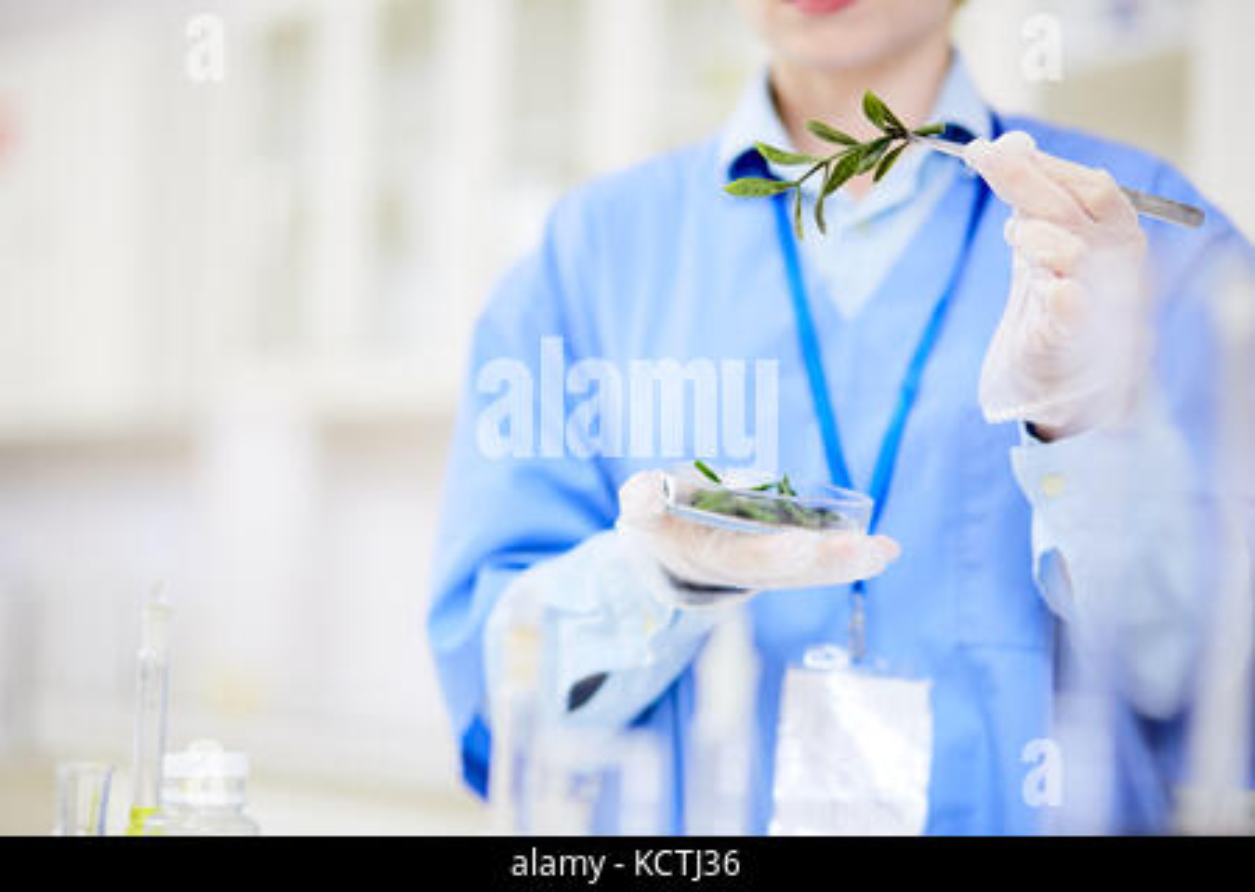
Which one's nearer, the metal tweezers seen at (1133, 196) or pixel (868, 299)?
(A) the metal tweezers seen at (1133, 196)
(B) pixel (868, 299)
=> (A)
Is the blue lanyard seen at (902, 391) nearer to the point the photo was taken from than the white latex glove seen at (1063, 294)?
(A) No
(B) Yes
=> (A)
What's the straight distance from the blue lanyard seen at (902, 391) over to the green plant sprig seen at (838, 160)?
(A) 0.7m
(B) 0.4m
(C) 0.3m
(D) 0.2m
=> (D)
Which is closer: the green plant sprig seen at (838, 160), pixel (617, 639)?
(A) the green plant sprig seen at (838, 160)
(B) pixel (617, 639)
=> (A)
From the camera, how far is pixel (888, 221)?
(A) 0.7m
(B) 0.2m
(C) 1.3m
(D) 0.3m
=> (C)
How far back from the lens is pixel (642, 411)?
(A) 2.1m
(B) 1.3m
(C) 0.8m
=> (B)
